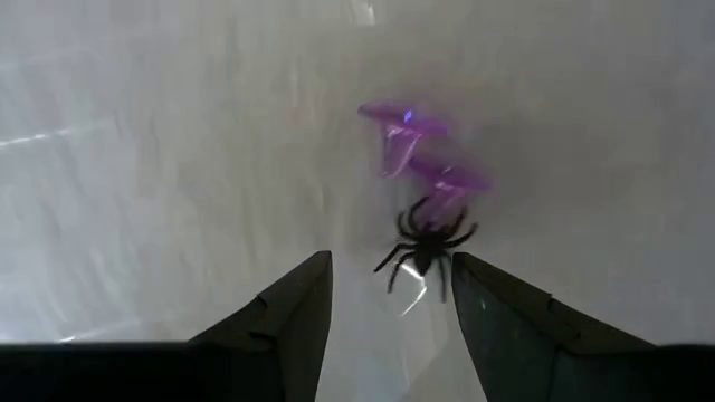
Does the black spider lie closer than 4 centimetres to the tips of the claw?
yep
